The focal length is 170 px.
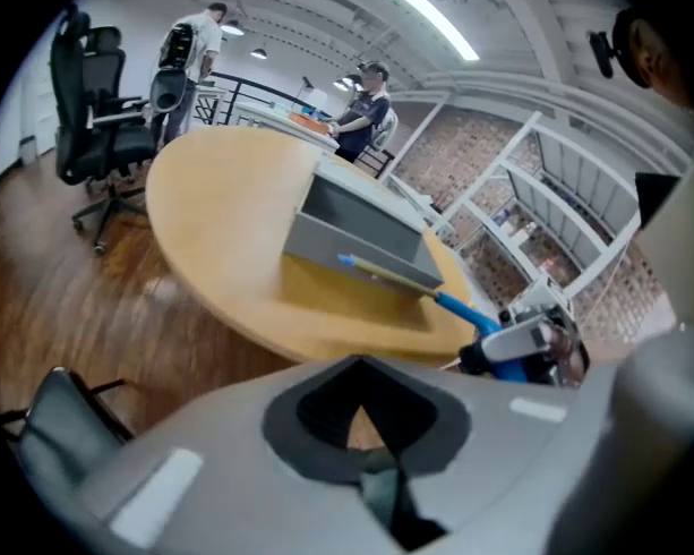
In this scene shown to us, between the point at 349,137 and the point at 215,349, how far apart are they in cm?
167.3

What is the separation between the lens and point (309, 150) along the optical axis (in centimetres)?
59.2

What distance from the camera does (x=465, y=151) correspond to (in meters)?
1.59

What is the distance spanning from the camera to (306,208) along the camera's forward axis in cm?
26.7

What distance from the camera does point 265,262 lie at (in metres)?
0.18

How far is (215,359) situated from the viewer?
2.118 feet

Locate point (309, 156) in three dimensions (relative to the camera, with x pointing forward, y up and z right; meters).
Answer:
(0.523, 0.426, -0.132)

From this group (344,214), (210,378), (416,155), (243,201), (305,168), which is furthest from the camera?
(416,155)

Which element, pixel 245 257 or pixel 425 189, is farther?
pixel 425 189

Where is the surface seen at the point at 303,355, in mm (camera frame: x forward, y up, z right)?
(144, -70, -39)

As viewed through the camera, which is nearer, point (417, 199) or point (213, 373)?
point (213, 373)

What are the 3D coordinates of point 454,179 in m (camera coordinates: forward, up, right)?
(1.721, 1.201, 1.315)

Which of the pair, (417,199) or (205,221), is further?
(417,199)

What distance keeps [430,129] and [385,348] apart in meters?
3.26

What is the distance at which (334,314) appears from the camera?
18.9 centimetres

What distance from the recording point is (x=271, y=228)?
8.47 inches

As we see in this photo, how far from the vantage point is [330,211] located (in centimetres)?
27.6

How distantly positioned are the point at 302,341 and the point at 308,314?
30 mm

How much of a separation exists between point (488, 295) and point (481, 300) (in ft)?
1.13

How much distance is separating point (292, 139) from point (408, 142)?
2.71m

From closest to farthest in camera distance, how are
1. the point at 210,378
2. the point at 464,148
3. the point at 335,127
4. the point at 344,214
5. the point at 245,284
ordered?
the point at 245,284 < the point at 344,214 < the point at 210,378 < the point at 335,127 < the point at 464,148

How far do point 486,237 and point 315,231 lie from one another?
5.987 ft

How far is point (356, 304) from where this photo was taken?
21.6 cm
